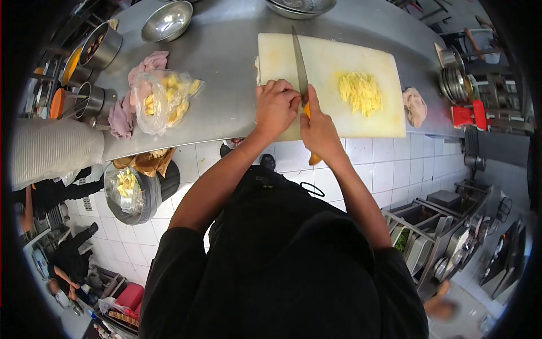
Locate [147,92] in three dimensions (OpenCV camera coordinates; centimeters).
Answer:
(-33.2, -20.6, 31.9)

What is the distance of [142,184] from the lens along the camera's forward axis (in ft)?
2.220

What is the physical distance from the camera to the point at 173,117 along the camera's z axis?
1.184ft

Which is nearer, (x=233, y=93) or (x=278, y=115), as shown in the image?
(x=278, y=115)

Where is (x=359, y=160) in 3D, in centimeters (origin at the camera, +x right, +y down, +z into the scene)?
(74.1, -10.2, 140.3)

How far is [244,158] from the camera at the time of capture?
0.317 meters

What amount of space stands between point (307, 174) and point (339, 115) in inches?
38.45

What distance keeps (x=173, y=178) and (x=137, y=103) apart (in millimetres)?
924

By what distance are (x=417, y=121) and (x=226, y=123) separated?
25.53 inches

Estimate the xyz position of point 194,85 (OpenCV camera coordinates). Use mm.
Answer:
(-208, -223, 367)

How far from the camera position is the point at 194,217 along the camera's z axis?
0.829 ft

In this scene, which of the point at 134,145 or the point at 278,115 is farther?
the point at 134,145

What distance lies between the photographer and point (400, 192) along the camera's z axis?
5.050ft

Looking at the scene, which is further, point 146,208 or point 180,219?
point 146,208

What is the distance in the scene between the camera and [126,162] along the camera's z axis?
1.801 ft

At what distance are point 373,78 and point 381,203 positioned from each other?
1509 mm

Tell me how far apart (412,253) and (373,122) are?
50.80 inches

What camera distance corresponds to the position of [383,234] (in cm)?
28.7

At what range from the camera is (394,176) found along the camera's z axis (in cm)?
149.1

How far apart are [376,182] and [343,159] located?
1.428m

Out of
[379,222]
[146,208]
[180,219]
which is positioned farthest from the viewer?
[146,208]

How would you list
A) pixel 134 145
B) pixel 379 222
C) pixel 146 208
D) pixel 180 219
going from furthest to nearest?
pixel 146 208 → pixel 134 145 → pixel 379 222 → pixel 180 219

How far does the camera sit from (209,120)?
407 mm
